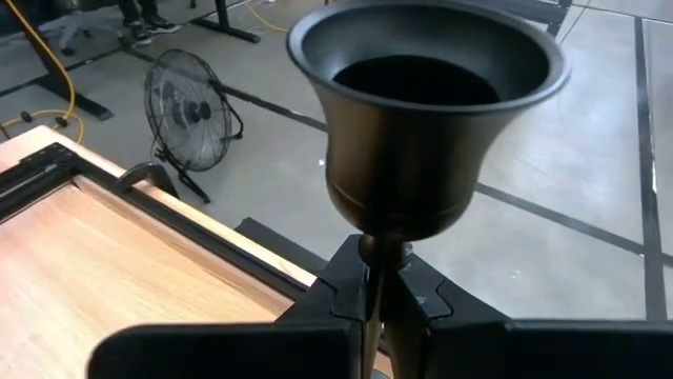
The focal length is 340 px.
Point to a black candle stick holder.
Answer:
(421, 117)

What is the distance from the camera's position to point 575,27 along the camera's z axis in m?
3.45

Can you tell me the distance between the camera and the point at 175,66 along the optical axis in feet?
4.94

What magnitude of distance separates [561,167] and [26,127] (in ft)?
10.26

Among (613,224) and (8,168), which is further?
(613,224)

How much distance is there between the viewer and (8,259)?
28.8 cm

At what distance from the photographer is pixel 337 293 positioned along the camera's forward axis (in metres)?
0.07

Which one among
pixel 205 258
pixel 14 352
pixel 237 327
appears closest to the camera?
pixel 237 327

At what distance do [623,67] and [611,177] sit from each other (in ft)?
5.31

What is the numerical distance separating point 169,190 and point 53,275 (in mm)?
305

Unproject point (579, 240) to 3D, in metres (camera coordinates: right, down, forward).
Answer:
(1.126, 0.243, 1.607)

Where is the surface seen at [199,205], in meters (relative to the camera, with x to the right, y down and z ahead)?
(-0.696, 0.078, 1.640)

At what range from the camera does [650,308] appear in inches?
54.40

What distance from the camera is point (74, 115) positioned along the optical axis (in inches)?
81.88

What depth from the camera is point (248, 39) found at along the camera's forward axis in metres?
2.93

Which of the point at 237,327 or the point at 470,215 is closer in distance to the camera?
the point at 237,327

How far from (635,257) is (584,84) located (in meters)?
1.68

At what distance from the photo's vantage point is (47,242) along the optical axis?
301mm
